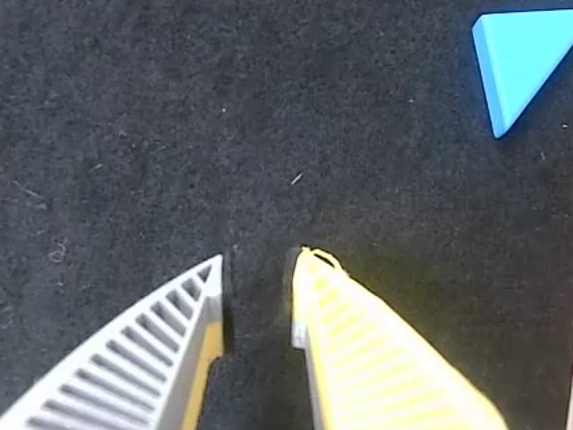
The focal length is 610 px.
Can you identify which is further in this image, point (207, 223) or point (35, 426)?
point (207, 223)

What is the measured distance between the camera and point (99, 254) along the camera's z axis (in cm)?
15.3

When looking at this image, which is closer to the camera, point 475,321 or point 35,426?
point 35,426

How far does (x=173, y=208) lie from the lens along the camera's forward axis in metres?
0.157

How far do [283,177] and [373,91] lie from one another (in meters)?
0.036

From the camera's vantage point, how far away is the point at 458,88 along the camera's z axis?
6.71 inches

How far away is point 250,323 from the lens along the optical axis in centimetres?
15.2

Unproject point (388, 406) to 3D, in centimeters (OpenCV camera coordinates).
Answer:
(1.5, 2.8, 9.2)

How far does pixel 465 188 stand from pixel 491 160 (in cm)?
1.1

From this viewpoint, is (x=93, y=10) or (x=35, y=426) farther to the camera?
(x=93, y=10)

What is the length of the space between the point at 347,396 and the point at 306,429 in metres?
0.057

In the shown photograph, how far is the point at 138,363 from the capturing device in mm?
99

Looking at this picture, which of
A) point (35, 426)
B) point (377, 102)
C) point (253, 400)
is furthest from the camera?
point (377, 102)

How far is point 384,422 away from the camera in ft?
0.291

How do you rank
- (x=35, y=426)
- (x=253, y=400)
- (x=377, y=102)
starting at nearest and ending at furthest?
(x=35, y=426) → (x=253, y=400) → (x=377, y=102)

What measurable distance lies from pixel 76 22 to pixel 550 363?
0.152 meters

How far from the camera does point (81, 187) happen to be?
0.516ft

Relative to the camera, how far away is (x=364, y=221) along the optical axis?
0.160 meters

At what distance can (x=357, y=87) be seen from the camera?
0.554ft

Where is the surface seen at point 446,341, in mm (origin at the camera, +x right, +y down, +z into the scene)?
(39, 31, 154)

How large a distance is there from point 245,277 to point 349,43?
0.072m

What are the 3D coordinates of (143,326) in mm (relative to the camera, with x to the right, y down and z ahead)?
(-25, 20, 109)

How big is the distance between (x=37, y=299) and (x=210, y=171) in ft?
0.174
